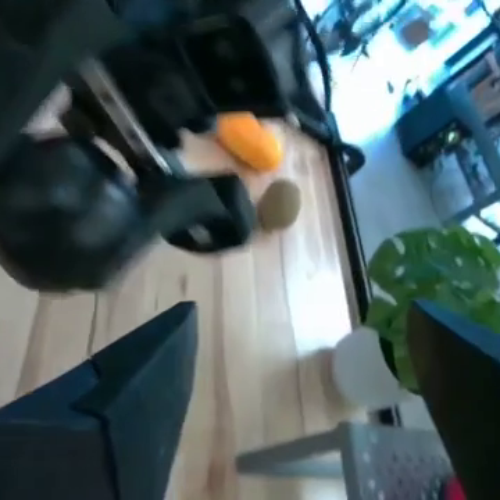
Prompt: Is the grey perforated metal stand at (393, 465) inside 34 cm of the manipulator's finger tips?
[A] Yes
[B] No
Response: A

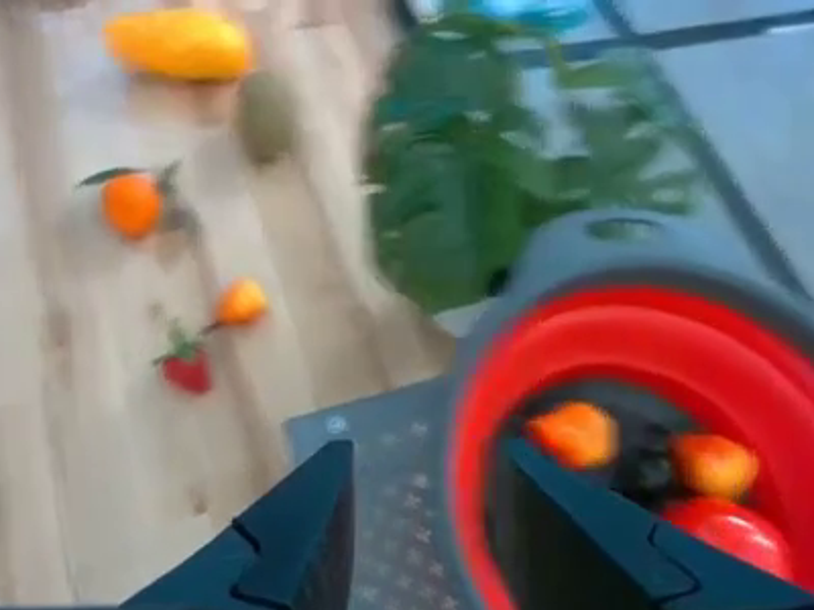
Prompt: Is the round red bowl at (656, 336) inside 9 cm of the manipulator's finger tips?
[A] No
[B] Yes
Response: A

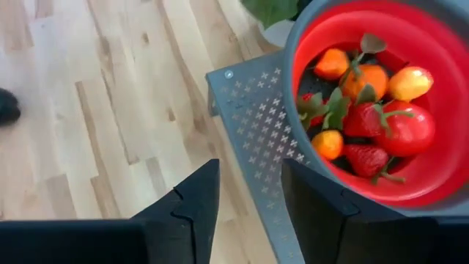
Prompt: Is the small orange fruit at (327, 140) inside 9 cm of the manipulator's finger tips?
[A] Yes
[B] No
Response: B

